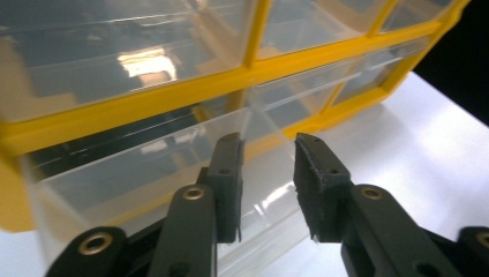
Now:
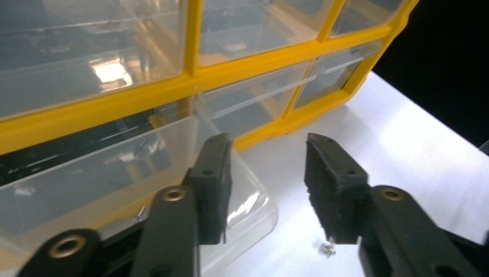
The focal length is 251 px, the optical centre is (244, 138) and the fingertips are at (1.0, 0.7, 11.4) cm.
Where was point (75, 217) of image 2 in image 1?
[128, 199]
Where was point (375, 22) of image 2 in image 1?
[424, 18]
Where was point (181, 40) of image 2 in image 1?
[244, 32]
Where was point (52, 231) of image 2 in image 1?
[110, 210]
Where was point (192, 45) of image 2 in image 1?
[254, 37]
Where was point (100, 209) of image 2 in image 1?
[148, 193]
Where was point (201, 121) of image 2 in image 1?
[253, 113]
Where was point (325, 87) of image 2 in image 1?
[363, 85]
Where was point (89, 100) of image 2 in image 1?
[141, 93]
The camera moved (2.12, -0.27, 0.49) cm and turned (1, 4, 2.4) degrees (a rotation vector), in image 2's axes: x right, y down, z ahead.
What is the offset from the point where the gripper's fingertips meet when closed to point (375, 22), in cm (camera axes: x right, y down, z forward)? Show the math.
Match in image 1: (424, 18)
Lens distortion: small
Corrected for the turn = (424, 18) rotated by (-1, -4, -2.4) degrees = (393, 22)
Parallax in x = 393 - 375 = 18 px
Pixels from centre = 393 - 244 = 149 px
Depth = (focal length · move right - pixels from centre · move ahead) / parallax = (251 · 2.12 - 149 · 0.49) / 18 = (532.12 - 73.01) / 18 = 459.11 / 18 = 25.5 cm
Right of the camera = (x - centre x) · depth / focal length = (375 - 244) · 25.5 / 251 = 13.3 cm
Down from the camera = (y - centre y) · depth / focal length = (22 - 138) · 25.5 / 251 = -11.8 cm
From the fingertips = (right, down, depth) - fingertips = (13.3, -11.8, 25.5) - (1.0, 0.7, 11.4) = (12.3, -12.5, 14.1) cm
Between the fingers? no
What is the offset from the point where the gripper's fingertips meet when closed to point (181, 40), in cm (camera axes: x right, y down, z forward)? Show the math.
Match in image 1: (244, 32)
Lens distortion: small
Corrected for the turn = (244, 32) rotated by (-1, -4, -2.4) degrees = (222, 37)
Parallax in x = 222 - 181 = 41 px
Pixels from centre = 222 - 244 = -22 px
Depth = (focal length · move right - pixels from centre · move ahead) / parallax = (251 · 2.12 - (-22) · 0.49) / 41 = (532.12 - (-10.78)) / 41 = 542.9 / 41 = 13.2 cm
Right of the camera = (x - centre x) · depth / focal length = (181 - 244) · 13.2 / 251 = -3.3 cm
Down from the camera = (y - centre y) · depth / focal length = (40 - 138) · 13.2 / 251 = -5.2 cm
From the fingertips = (right, down, depth) - fingertips = (-3.3, -5.2, 13.2) - (1.0, 0.7, 11.4) = (-4.3, -5.9, 1.8) cm
Between the fingers? no
